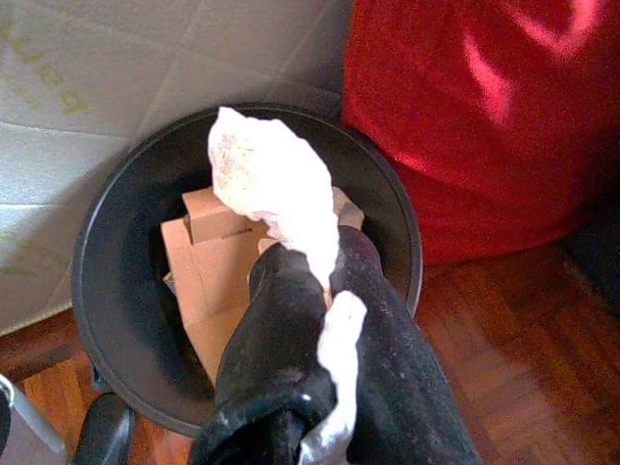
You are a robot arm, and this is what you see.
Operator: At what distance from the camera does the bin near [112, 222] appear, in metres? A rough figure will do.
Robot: Approx. 0.37m.
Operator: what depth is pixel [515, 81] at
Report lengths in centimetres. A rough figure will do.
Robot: Approx. 29cm.
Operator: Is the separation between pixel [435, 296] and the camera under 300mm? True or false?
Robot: False.
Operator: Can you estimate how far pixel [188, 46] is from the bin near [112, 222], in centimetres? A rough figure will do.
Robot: Approx. 18cm.
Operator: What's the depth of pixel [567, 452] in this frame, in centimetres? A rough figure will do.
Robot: Approx. 53cm.
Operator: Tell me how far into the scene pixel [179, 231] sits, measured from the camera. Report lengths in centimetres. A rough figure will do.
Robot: Approx. 42cm.
